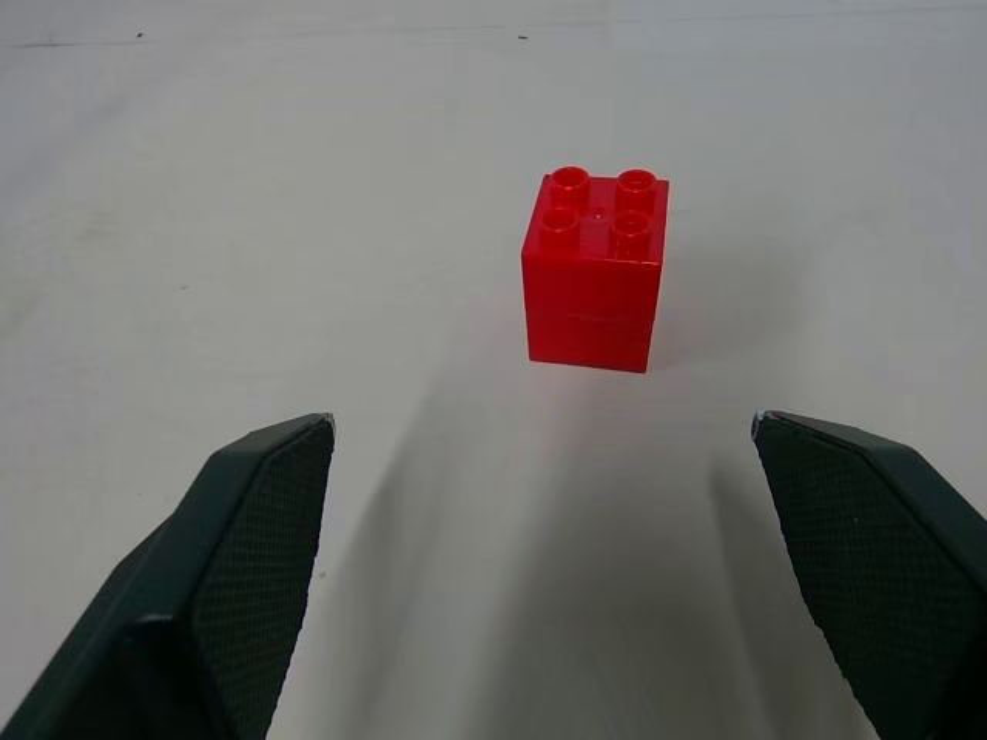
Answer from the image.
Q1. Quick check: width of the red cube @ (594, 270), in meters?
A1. Roughly 0.027 m.

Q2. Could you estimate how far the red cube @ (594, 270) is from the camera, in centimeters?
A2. 12.0 cm, roughly.

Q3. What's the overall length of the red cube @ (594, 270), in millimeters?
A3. It's 42 mm long.

